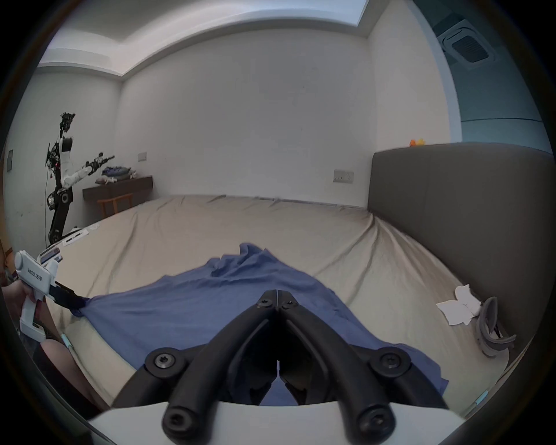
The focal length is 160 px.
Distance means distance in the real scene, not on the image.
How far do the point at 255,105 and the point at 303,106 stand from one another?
16.18 inches

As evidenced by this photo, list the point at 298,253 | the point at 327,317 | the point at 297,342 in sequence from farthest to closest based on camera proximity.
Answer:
the point at 298,253
the point at 327,317
the point at 297,342

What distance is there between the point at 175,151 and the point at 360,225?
177.6 cm

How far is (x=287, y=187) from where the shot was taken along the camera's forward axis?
1387mm

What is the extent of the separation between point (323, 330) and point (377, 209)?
1.28 metres

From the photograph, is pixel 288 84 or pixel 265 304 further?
pixel 288 84

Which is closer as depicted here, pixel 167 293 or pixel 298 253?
pixel 167 293

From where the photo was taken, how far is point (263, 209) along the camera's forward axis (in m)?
1.09

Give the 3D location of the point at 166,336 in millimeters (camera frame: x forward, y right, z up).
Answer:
(215, -211, -215)

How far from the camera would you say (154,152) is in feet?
4.57

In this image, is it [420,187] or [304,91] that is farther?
[304,91]

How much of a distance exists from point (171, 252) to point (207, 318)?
1.112 feet

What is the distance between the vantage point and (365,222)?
3.068 feet

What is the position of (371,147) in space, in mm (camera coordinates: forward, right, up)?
(1181, 814, 649)

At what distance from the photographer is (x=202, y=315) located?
288 millimetres

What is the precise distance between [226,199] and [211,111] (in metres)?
0.87

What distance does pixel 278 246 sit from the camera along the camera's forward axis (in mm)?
610

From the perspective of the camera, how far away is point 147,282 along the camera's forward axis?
13.59 inches

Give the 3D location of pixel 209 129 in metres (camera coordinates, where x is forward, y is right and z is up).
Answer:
(1.281, -0.629, 0.861)

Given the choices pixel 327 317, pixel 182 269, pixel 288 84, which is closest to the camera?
pixel 327 317

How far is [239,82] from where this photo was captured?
1108 millimetres

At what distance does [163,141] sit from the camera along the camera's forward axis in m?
1.35

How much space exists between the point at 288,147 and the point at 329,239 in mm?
928
